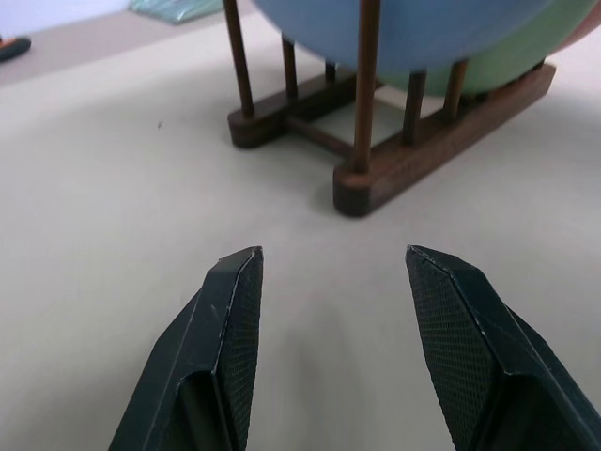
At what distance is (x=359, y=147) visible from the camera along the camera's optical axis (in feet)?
0.580

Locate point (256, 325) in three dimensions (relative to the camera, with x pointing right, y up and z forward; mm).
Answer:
(-10, -24, 89)

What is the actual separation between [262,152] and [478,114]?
0.450ft

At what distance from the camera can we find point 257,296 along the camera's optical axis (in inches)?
3.69

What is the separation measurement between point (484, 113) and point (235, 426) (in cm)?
23.2

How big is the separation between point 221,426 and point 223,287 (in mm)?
25

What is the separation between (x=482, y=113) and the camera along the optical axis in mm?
228

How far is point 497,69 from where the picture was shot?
200 mm

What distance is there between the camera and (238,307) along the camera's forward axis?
2.89 inches

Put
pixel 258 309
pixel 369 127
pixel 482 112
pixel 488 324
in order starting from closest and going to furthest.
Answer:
pixel 488 324, pixel 258 309, pixel 369 127, pixel 482 112

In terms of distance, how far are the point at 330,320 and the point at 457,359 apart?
0.067 m

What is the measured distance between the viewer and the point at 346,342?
12.7 centimetres

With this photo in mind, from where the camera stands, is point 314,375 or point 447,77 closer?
point 314,375

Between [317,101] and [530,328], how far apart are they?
227 millimetres

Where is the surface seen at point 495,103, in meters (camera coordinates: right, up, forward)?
(0.125, 0.079, 0.235)

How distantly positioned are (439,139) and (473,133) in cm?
3.8

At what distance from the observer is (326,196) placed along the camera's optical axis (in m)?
0.205

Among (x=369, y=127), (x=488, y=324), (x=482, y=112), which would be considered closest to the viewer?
(x=488, y=324)

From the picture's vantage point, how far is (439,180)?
0.692 feet

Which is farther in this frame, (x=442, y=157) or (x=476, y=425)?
(x=442, y=157)

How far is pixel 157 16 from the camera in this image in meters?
0.516

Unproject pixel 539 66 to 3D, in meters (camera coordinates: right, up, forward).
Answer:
(0.168, 0.113, 0.256)

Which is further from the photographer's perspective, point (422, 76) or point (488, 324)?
point (422, 76)
